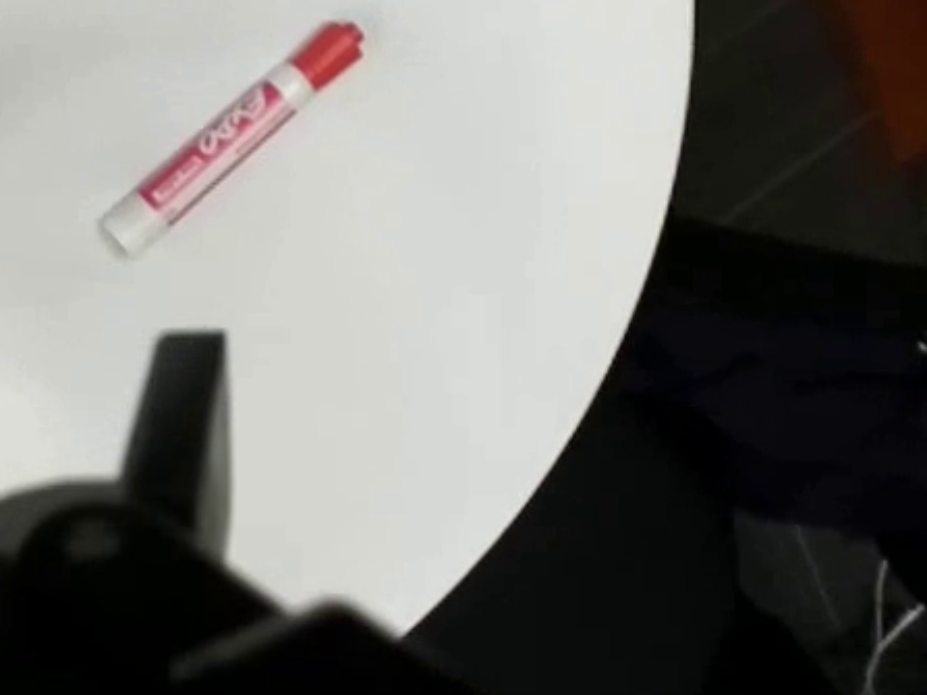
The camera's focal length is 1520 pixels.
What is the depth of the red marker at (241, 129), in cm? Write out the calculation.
Actual size ≈ 11.9 cm
Edge pixels: (112, 243), (358, 27)
Size in pixels = √((358 − 112)² + (243 − 27)²) = 327 px
Distance = focal length × actual size ÷ size in pixels = 1520 × 11.9 ÷ 327 = 55.3 cm
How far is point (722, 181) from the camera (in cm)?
159.1
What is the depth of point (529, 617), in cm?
104.1
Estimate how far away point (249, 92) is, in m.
0.550
